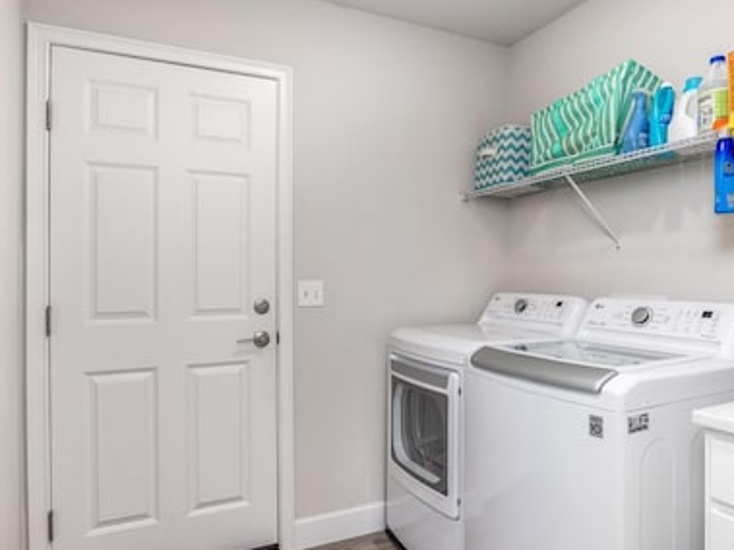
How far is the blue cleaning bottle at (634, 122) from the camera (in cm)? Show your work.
Endpoints: (634, 91), (632, 152)
Physical span ≈ 22.2 cm
Span in pixels = sqrt((634 - 632)^2 + (152 - 91)^2) = 61 px
Focal length ≈ 540 px
Depth = focal length * physical span / span in pixels = 540 * 22.2 / 61 = 196.5 cm
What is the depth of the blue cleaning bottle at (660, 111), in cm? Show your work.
Endpoints: (665, 83), (657, 147)
Physical span ≈ 22.6 cm
Span in pixels = sqrt((665 - 657)^2 + (147 - 83)^2) = 64 px
Depth = focal length * physical span / span in pixels = 540 * 22.6 / 64 = 190.7 cm
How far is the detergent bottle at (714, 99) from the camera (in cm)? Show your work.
Endpoints: (712, 56), (712, 134)
Physical span ≈ 23.9 cm
Span in pixels = 134 - 56 = 78 px
Depth = focal length * physical span / span in pixels = 540 * 23.9 / 78 = 165.5 cm
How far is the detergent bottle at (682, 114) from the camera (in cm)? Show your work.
Endpoints: (689, 77), (683, 141)
Physical span ≈ 21.2 cm
Span in pixels = sqrt((689 - 683)^2 + (141 - 77)^2) = 64 px
Depth = focal length * physical span / span in pixels = 540 * 21.2 / 64 = 178.9 cm
